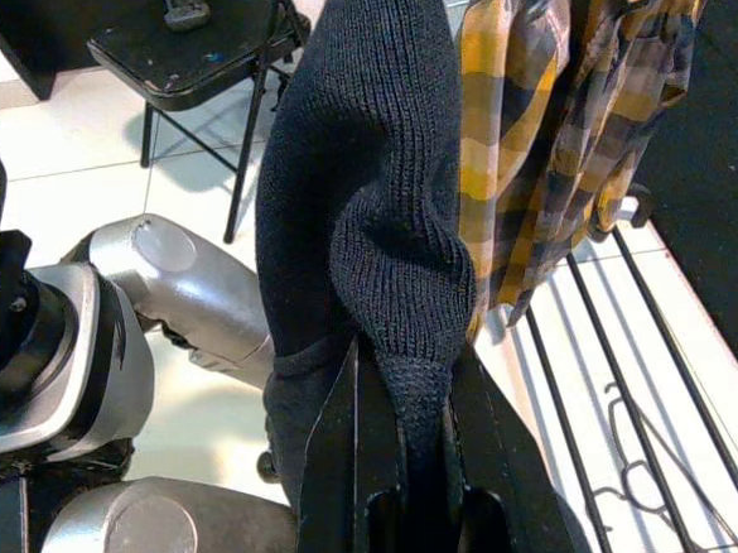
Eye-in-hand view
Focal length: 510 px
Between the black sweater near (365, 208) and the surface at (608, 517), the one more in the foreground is the black sweater near (365, 208).
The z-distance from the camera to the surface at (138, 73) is 92 centimeters.
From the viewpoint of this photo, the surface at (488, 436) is 7 centimeters away.
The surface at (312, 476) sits 7 centimeters from the camera.
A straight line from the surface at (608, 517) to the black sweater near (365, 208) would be 82 centimeters long.
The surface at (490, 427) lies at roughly 7 centimeters from the camera.
